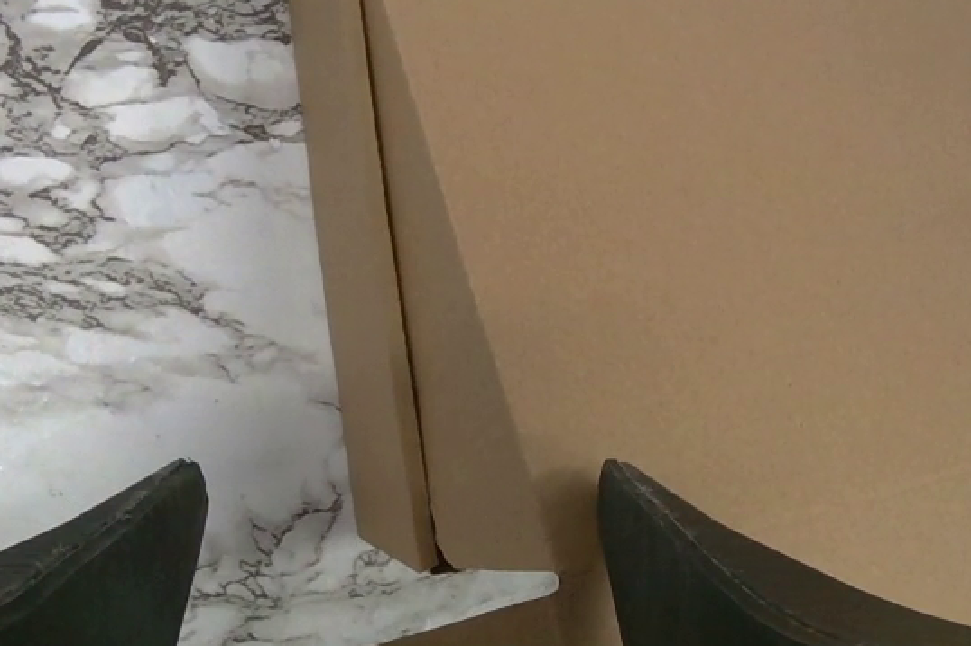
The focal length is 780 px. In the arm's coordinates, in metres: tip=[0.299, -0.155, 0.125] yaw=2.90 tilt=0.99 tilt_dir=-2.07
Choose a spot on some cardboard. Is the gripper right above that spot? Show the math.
Cardboard: at (757, 244)
Spot straight below the gripper: (286, 460)
Offset right in the picture ≈ 0.094 m
Offset up in the picture ≈ 0.055 m
Picture right, in the arm's axes = (cos(yaw), sin(yaw)) = (cos(2.90), sin(2.90)) = (-0.971, 0.239)
Picture up, in the arm's axes = (-sin(yaw), cos(yaw)) = (-0.239, -0.971)
Move = offset right × picture right + offset up × picture up = 0.094 × (-0.971, 0.239) + 0.055 × (-0.239, -0.971) = (-0.104, -0.031) m
Goal = tip + move = (0.299, -0.155) + (-0.104, -0.031) = (0.195, -0.186) m
Length of the move = √((-0.104)² + (-0.031)²) = 0.109 m
Lined up (within 0.02 m)? 0.109 ≥ 0.02, so no
